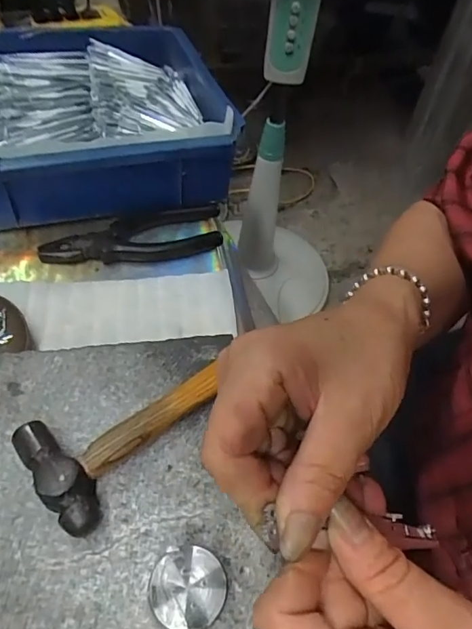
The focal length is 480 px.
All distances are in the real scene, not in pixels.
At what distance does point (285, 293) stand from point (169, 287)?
0.73 meters

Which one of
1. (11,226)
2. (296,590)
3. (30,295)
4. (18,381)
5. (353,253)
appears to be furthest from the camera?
(353,253)

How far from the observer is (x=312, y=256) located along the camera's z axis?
1.24m

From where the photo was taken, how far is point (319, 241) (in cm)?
127.7

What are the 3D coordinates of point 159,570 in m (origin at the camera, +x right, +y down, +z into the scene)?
(-0.034, 0.114, 0.214)

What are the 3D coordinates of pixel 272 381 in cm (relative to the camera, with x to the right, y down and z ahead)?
(1.4, 2.5, 17.6)

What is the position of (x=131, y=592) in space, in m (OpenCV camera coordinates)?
(-0.049, 0.131, 0.225)

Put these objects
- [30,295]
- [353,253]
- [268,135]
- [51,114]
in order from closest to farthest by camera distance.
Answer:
1. [30,295]
2. [51,114]
3. [268,135]
4. [353,253]

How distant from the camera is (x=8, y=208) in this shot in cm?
41.8

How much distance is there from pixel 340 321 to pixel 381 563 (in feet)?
0.30

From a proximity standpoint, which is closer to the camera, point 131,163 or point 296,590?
point 296,590

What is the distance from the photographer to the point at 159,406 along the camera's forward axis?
0.882ft

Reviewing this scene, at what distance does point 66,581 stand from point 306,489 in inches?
5.28

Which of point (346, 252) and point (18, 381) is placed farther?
point (346, 252)

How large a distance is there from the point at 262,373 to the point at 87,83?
534 mm

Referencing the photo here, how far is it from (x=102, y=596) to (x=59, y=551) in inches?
1.18

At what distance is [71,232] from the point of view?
45.4cm

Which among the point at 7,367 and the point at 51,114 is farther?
the point at 51,114

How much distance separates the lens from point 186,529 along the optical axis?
24.4 cm

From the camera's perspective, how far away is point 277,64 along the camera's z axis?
74.5cm

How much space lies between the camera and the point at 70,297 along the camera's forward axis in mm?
398

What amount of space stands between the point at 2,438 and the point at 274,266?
887mm

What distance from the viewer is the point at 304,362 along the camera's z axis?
184 mm
